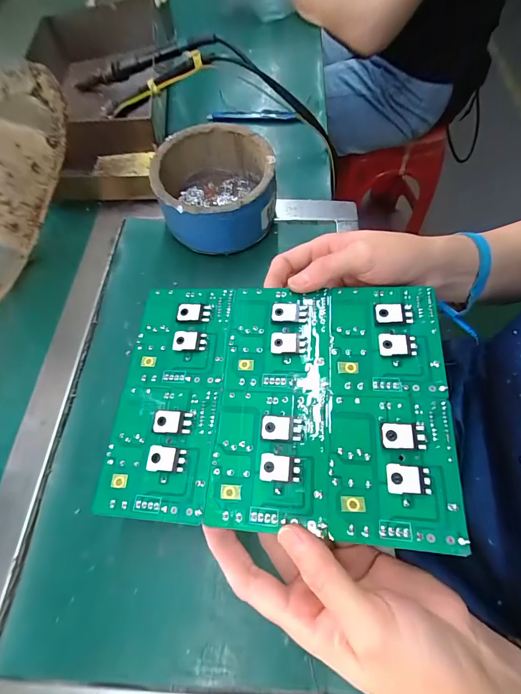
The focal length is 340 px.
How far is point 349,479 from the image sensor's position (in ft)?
0.659

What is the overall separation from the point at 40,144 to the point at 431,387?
0.383 meters

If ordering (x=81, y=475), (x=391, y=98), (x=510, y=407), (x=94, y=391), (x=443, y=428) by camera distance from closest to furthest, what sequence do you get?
1. (x=443, y=428)
2. (x=510, y=407)
3. (x=81, y=475)
4. (x=94, y=391)
5. (x=391, y=98)

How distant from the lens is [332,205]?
388 millimetres

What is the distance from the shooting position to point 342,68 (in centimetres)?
82.5

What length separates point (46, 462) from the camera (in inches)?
10.80

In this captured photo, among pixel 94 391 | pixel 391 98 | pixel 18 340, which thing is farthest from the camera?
pixel 391 98

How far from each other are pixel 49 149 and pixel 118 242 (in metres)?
0.098

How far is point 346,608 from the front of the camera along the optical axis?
0.160 meters

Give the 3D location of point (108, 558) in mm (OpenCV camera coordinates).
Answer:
(-109, 152, 247)

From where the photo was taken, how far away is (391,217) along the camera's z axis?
1.475m

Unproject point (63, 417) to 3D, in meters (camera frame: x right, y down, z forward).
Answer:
(-0.167, 0.060, 0.290)

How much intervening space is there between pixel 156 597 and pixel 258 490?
11.6 centimetres

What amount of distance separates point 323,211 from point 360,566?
1.099 feet

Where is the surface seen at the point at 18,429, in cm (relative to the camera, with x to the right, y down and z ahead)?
(-20.0, 6.9, 28.4)

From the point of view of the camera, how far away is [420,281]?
10.27 inches

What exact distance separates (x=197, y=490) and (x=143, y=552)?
0.085m

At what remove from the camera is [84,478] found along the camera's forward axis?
0.274m

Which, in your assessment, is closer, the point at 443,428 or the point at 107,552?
the point at 443,428

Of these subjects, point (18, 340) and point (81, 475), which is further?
point (18, 340)

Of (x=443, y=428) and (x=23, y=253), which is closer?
(x=443, y=428)

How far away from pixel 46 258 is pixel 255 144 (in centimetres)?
25.4

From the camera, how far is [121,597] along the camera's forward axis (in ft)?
0.774
